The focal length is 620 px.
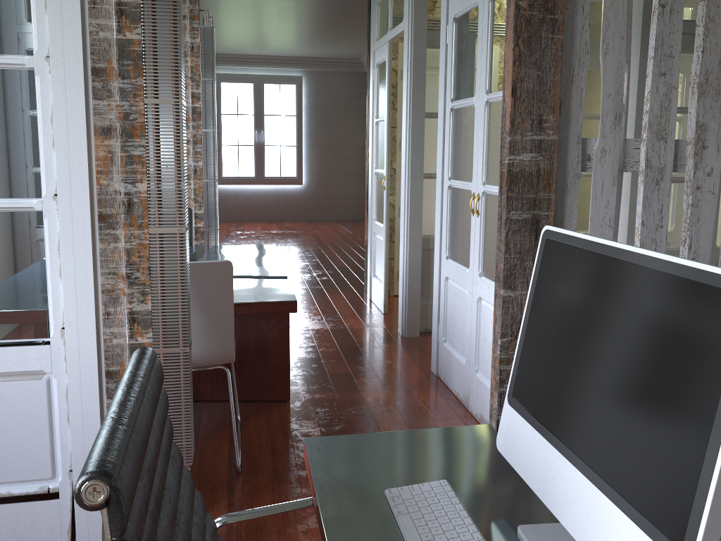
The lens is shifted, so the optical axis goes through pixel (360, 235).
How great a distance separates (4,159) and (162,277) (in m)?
0.59

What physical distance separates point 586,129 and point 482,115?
476 centimetres

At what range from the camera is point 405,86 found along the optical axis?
434 cm

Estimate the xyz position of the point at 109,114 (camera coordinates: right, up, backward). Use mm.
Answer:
(-771, 372, -1915)

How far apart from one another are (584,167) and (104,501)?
197 centimetres

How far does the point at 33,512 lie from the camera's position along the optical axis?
6.75 feet

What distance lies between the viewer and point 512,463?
1076 millimetres

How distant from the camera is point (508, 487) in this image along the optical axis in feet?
3.75

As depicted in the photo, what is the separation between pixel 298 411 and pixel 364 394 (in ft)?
1.37

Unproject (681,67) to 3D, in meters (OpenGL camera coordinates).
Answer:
(2.47, 1.29, -4.81)

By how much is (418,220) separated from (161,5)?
9.16ft

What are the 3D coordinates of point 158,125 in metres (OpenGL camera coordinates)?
(-0.63, 0.34, -1.95)

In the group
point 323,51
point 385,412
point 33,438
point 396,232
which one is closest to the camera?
point 33,438

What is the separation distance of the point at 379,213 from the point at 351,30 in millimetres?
4374

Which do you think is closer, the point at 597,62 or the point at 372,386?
the point at 372,386

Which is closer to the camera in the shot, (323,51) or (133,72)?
(133,72)

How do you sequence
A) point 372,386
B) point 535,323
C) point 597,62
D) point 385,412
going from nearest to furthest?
1. point 535,323
2. point 385,412
3. point 372,386
4. point 597,62

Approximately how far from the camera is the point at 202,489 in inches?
97.8

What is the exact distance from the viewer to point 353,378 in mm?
3703

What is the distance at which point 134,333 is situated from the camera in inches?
79.5

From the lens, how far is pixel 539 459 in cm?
99

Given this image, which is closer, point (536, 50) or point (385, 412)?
point (536, 50)

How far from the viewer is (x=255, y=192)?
11.6 metres
